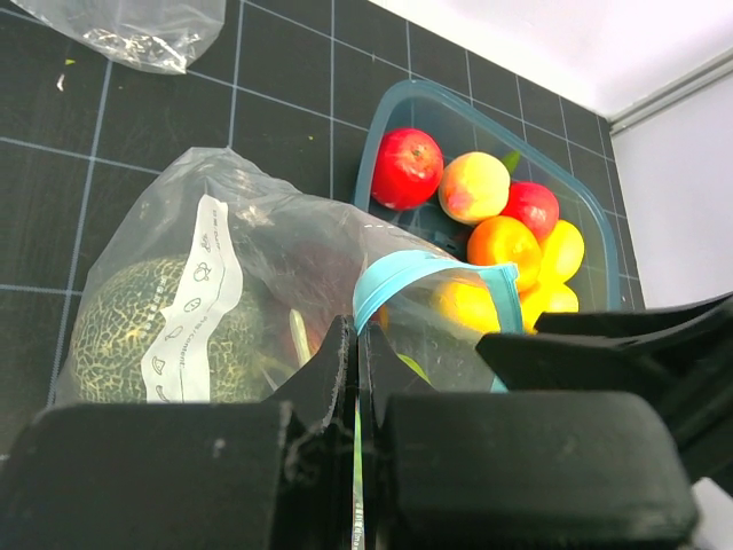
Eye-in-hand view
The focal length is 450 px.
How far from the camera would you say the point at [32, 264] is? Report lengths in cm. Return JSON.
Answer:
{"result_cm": 30.9}
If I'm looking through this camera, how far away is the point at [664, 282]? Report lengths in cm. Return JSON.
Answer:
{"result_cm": 74.7}
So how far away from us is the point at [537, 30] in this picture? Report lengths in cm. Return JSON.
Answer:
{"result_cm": 64.0}
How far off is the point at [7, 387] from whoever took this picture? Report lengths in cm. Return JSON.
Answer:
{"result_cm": 28.5}
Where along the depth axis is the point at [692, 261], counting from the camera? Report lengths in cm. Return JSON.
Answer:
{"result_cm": 71.6}
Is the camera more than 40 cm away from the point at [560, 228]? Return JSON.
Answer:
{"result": true}
